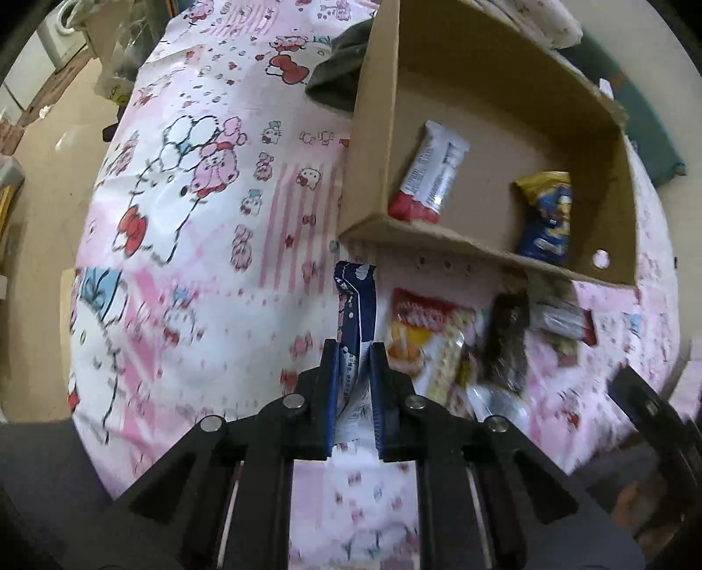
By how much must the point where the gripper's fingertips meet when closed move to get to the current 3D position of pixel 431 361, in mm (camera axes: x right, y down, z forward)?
(50, 16, 32)

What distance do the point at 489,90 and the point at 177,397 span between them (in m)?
0.371

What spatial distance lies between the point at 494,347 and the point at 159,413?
252mm

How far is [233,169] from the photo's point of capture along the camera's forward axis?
0.589 feet

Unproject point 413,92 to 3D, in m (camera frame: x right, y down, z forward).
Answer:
(0.055, -0.172, 0.198)

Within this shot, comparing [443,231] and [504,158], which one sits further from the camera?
[504,158]

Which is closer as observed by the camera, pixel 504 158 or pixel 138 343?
pixel 138 343

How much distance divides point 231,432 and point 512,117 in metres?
0.349

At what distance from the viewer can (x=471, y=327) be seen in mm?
203

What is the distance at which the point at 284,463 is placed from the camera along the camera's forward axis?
5.5 cm

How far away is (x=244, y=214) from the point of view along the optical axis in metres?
0.173

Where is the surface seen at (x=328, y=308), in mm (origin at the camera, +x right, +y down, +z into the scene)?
(-16, 18, 177)

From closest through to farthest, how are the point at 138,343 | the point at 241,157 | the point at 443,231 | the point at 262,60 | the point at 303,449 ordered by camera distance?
the point at 303,449 → the point at 443,231 → the point at 138,343 → the point at 241,157 → the point at 262,60

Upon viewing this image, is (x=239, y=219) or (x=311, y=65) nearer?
(x=239, y=219)

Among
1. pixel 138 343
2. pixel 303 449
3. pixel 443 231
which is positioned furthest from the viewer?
pixel 138 343

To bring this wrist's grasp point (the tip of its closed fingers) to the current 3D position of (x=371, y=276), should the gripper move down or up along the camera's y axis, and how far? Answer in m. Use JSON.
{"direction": "up", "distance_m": 0.037}

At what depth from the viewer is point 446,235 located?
0.105m

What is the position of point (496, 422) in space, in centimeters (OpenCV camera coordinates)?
(4.4, 4.3, 6.6)

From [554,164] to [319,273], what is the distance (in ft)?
0.999

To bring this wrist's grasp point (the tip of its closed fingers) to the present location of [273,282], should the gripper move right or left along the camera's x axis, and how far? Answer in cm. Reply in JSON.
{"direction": "left", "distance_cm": 5.1}

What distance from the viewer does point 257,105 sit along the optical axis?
0.195 m

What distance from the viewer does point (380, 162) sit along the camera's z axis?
9.8 centimetres

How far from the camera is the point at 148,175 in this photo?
163mm

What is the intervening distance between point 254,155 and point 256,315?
123 mm

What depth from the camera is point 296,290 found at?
0.173 meters

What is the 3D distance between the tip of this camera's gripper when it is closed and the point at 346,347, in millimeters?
16

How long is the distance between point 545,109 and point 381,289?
263 millimetres
